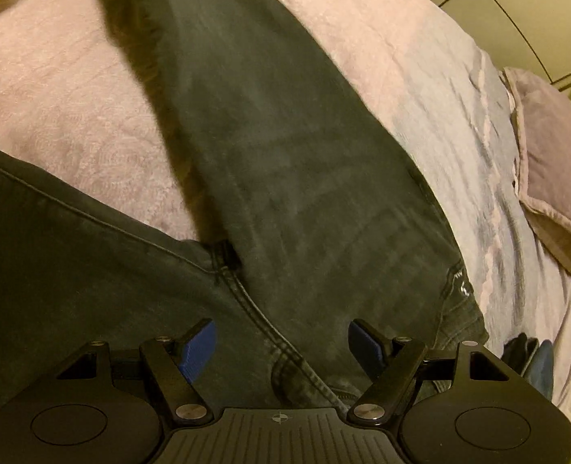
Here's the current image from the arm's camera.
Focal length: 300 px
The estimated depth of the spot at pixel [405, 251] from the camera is 269 mm.
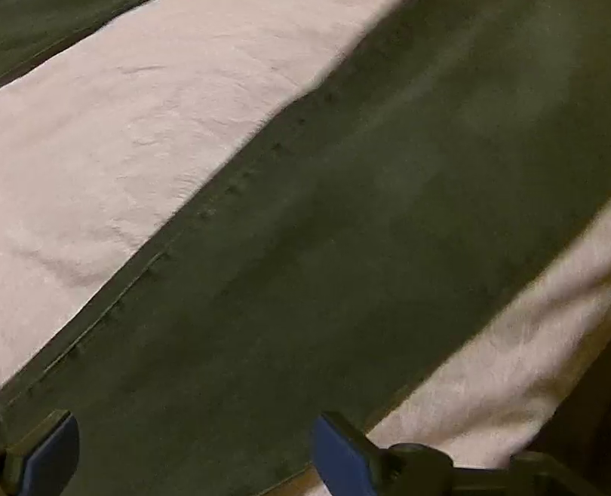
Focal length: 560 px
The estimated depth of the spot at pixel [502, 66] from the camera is 339 mm.
